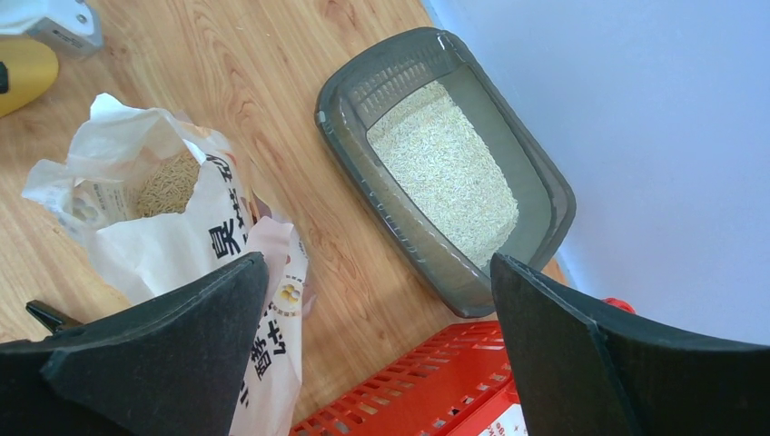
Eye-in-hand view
<question>Suppose a toy car drives from the bag at (153, 252) straight to the photo's left side. Does it have to cross the middle of the photo?</question>
<answer>no</answer>
<question>Looking at this photo directly, which side of the picture is the bag at (153, 252) on, left or right?</question>
<answer>left</answer>
